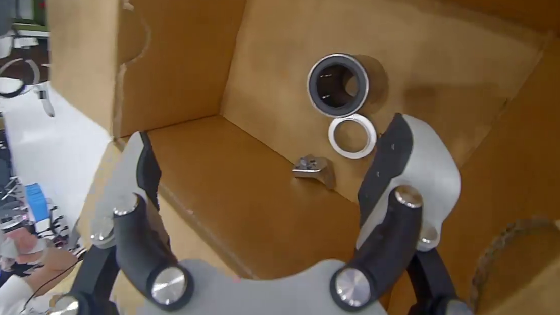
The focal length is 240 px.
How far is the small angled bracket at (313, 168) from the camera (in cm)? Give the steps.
Physical size ≈ 4.8 cm
Edge pixels: (296, 162), (334, 176)
Apparent size = √((334 - 296)² + (176 - 162)²) = 40 px
Distance = focal length · physical size / apparent size = 240 · 4.8 / 40 = 28.8 cm
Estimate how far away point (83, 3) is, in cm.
22.5
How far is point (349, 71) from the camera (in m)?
0.238
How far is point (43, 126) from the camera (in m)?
3.067
